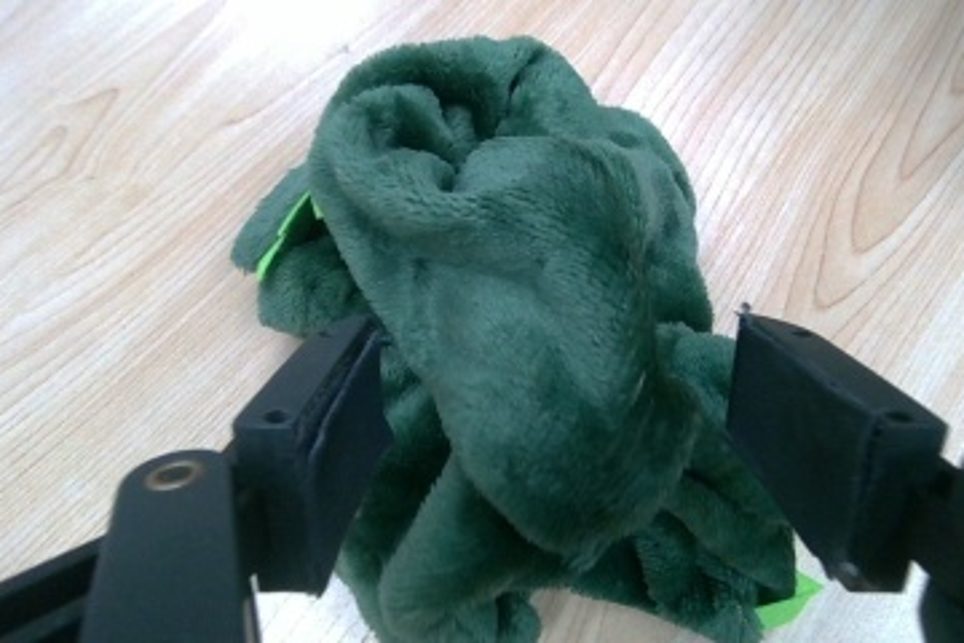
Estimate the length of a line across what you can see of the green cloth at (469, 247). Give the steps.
True size ≈ 14.1 cm
Edges: (411, 46), (566, 584)
Apparent size = sqrt((566 - 411)^2 + (584 - 46)^2) = 560 px
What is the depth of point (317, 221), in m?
0.174
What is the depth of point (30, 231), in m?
0.216
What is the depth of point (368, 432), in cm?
9.4
